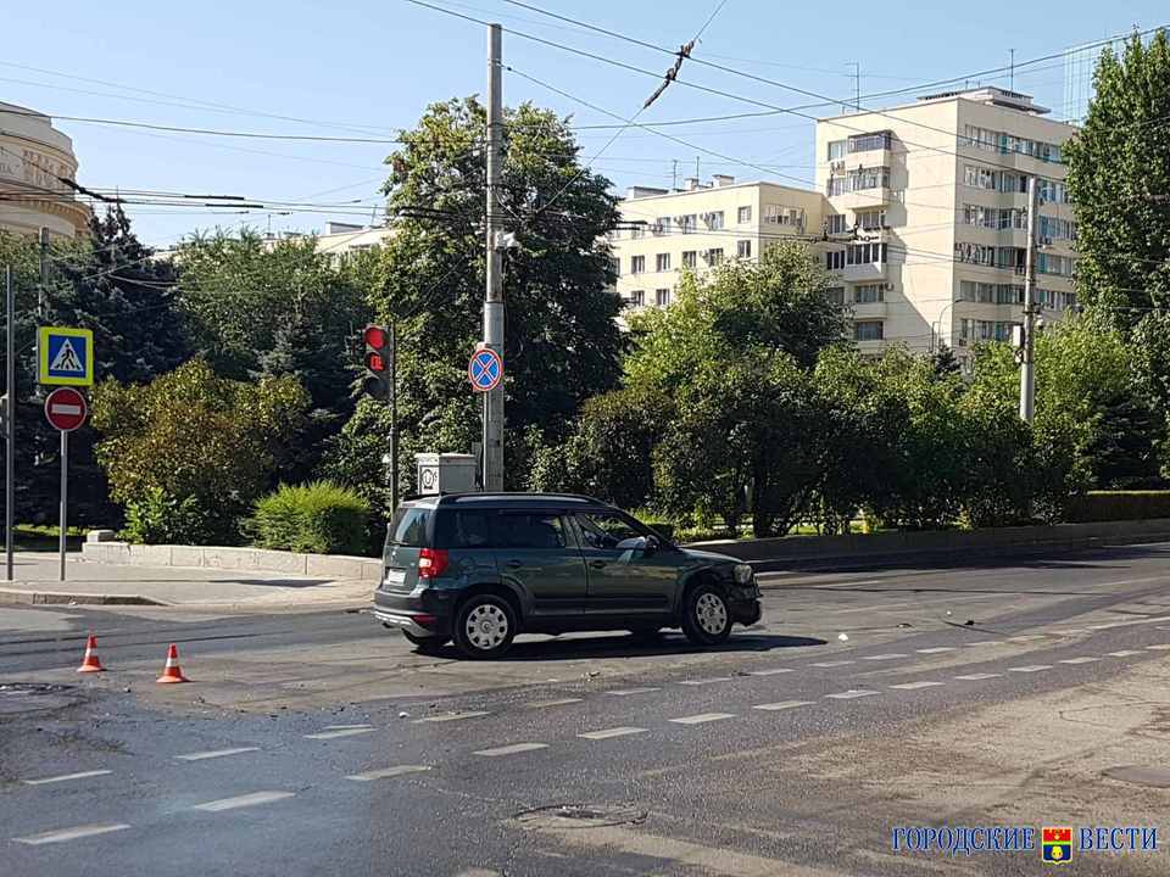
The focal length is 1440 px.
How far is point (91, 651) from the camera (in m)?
13.875
